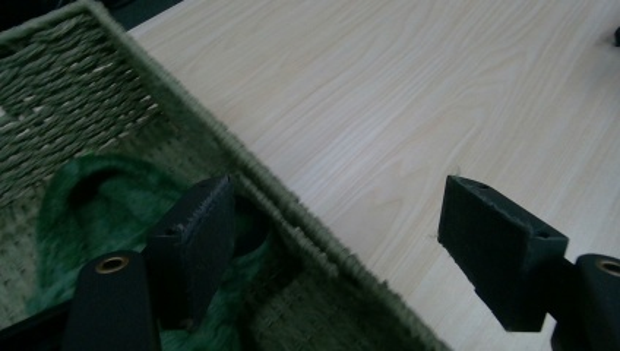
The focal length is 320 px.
What's nearer the camera in this picture, the surface at 104,81 or the surface at 196,299?
1: the surface at 104,81 2: the surface at 196,299

2

What's nearer the camera in this picture, the surface at 174,239 or the surface at 125,47?
1: the surface at 125,47 2: the surface at 174,239

2

What's nearer the camera in this picture, the surface at 524,297 or the surface at 297,310?
1: the surface at 524,297 2: the surface at 297,310

1

I'd like the distance from the camera to the surface at 63,249.
1: 21.3 centimeters 2: 33.8 centimeters

1

Could you work out the distance between the surface at 196,299 and the surface at 174,239?
1: 1.6 centimeters 2: 3.5 centimeters

1

